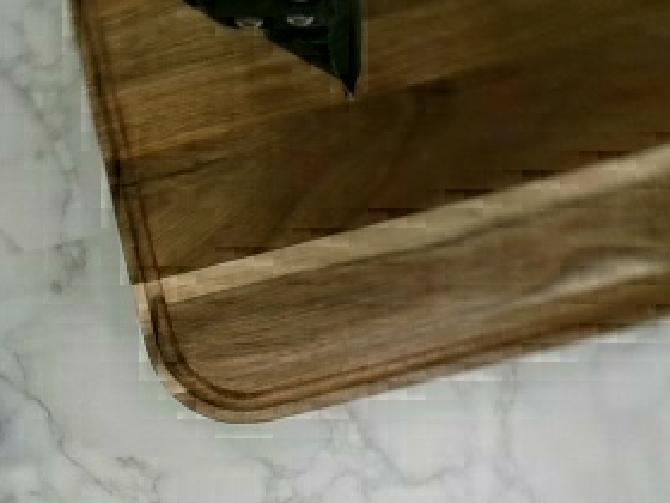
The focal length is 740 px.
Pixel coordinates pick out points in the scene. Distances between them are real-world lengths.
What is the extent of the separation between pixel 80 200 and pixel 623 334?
320mm

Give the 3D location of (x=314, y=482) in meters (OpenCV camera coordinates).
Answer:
(-0.011, 0.125, 0.406)

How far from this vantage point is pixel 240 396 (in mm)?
402

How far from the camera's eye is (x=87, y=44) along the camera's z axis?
44.0cm

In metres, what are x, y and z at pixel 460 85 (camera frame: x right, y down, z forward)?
(0.072, -0.096, 0.419)

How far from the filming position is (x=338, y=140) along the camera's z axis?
0.420m

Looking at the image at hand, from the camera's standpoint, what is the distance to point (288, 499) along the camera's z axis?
0.405 m

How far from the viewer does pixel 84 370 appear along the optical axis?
1.392 feet

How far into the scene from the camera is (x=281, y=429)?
0.411m

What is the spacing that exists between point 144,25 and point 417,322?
0.766 ft

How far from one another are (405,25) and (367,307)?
0.546 feet

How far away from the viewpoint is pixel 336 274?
16.08 inches

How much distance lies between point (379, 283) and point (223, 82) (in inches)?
5.79

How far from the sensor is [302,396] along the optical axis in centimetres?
40.1

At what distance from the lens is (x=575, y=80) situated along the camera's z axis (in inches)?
16.28

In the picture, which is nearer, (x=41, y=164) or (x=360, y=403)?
(x=360, y=403)

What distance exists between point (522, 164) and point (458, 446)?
161 mm

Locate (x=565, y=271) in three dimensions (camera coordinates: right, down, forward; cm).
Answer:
(12.7, 1.1, 40.0)

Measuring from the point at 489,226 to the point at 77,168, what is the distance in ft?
0.790

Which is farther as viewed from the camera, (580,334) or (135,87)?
(135,87)

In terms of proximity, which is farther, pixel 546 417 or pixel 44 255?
pixel 44 255
